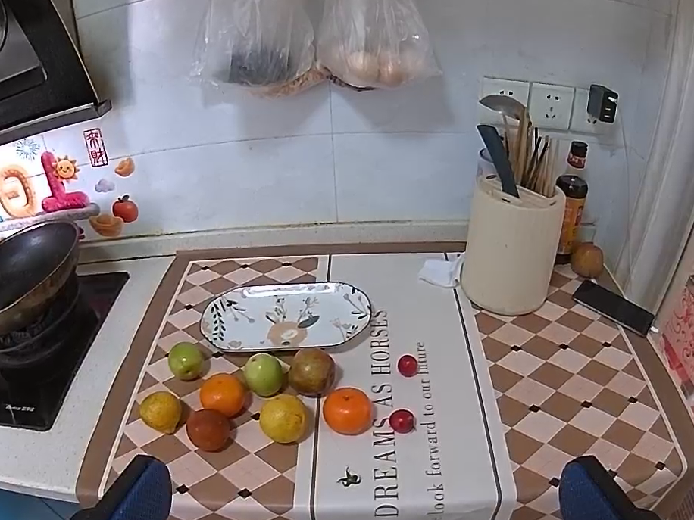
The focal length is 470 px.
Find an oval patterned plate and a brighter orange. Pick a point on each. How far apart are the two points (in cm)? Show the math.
Oval patterned plate: pixel (287, 316), depth ≈ 77.3 cm
Brighter orange: pixel (348, 411), depth ≈ 59.0 cm
Gap in the image plane ≈ 16.4 cm
Depth gap = 77.3 - 59.0 = 18.3 cm
Total distance = sqrt(gap in the image plane^2 + depth gap^2) = sqrt(16.4^2 + 18.3^2) = 24.6 cm
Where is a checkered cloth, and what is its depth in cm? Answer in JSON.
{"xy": [558, 387], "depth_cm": 65.1}
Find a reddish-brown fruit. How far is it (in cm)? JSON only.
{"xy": [210, 430], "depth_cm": 56.8}
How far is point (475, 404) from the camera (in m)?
0.64
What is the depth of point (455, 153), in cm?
82.4
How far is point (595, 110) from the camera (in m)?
0.71
